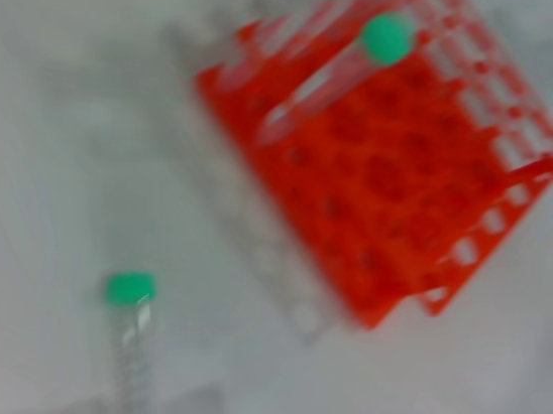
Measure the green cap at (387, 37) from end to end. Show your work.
Real size ≈ 2.0 cm
Opposite edges: (375, 18), (402, 59)
Apparent size = sqrt((402 - 375)^2 + (59 - 18)^2) = 49 px
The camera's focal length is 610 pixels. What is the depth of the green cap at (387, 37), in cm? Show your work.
Distance = focal length * real size / apparent size = 610 * 2.0 / 49 = 24.9 cm
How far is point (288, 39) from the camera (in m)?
0.304
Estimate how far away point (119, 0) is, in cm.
33.8
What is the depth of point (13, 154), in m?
0.276
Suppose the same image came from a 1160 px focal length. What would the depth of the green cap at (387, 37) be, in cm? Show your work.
Distance = focal length * real size / apparent size = 1160 * 2.0 / 49 = 47.3 cm
